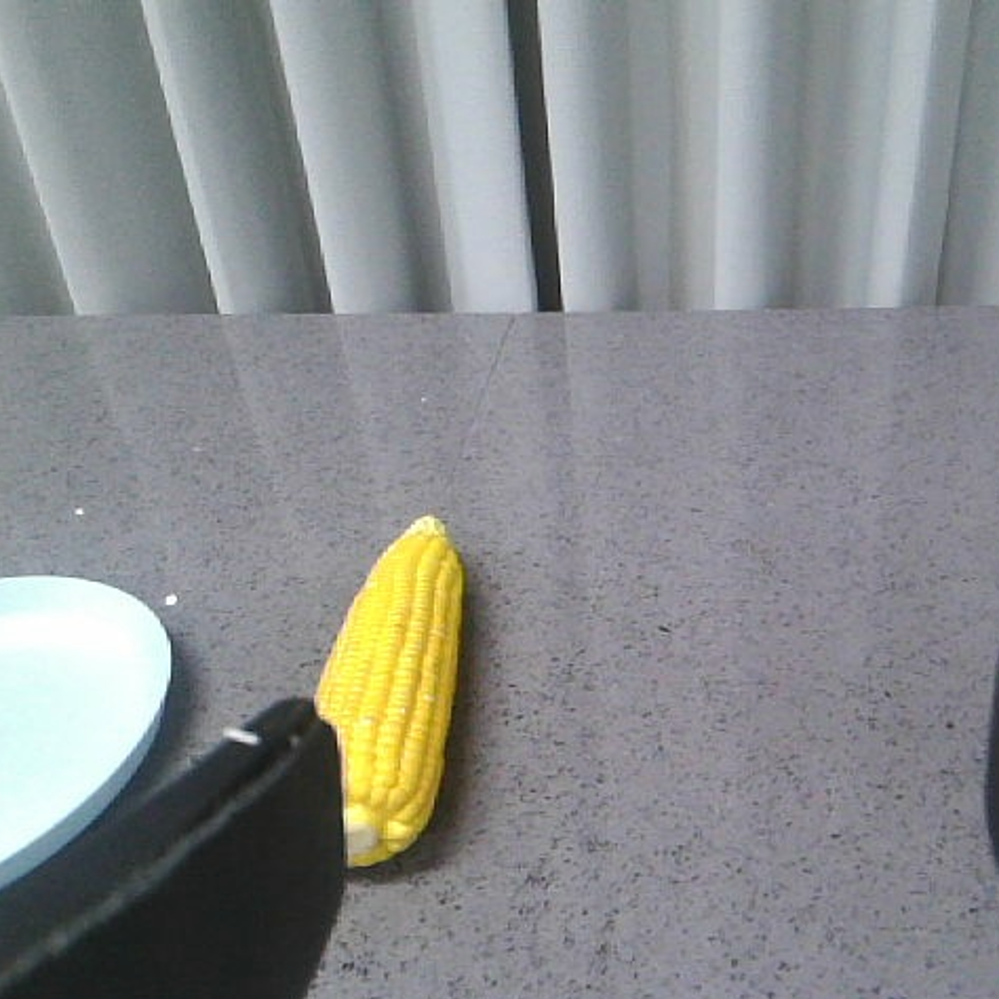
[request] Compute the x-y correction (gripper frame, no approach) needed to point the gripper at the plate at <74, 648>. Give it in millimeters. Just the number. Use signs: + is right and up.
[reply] (-253, -154)
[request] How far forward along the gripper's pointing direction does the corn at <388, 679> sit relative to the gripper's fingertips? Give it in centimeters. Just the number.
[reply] 22.4
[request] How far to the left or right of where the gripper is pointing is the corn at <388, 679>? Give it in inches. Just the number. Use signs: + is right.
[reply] -3.9
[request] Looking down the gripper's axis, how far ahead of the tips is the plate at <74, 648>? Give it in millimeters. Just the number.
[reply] 297
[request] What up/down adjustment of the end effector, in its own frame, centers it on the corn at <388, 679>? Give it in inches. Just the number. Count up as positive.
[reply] -4.9
